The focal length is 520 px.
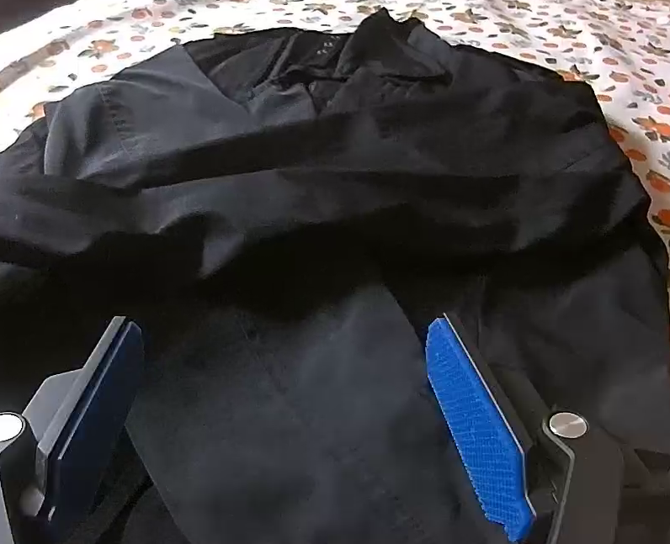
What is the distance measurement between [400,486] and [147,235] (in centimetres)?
14.9

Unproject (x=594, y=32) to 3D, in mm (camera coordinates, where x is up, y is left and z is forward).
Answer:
(310, -366, 589)

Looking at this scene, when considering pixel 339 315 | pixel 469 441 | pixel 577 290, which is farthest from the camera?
pixel 577 290

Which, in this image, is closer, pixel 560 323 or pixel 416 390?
pixel 416 390

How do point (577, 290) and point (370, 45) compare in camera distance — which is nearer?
point (577, 290)

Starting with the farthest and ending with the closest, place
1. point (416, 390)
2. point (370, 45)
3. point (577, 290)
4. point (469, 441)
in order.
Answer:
1. point (370, 45)
2. point (577, 290)
3. point (416, 390)
4. point (469, 441)

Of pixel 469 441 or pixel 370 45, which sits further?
pixel 370 45

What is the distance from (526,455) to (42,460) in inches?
2.97

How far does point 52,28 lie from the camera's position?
0.672 meters

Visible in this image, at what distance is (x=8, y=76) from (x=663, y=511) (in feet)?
2.112

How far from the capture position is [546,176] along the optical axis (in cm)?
27.1

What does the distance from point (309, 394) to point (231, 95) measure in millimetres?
324

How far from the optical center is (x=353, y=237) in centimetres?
23.0

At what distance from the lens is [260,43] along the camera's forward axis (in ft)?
1.617

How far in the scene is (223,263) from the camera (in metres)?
0.213

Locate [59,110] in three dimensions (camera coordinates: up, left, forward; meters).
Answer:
(0.127, 0.224, 0.364)

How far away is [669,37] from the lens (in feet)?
1.998

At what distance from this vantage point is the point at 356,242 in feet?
0.756

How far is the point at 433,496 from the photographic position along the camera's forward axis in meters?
0.137

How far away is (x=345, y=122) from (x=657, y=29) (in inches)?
26.34

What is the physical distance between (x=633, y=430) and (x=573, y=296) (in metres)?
0.091

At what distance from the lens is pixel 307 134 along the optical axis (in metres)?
0.306

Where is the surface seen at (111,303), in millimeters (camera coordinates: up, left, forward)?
(-16, 99, 216)
